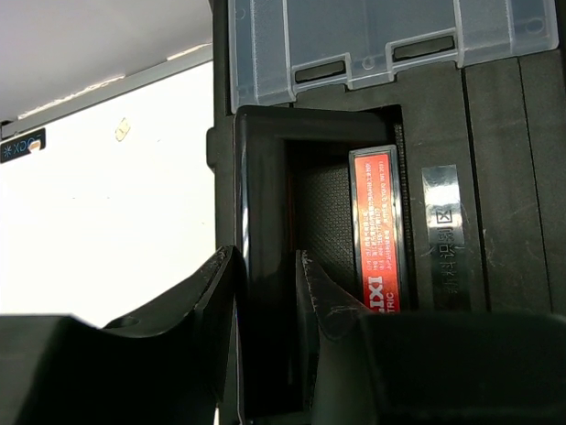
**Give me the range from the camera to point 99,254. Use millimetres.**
483

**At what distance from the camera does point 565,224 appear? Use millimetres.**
118

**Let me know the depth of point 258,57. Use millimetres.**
150

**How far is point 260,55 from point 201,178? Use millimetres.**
300

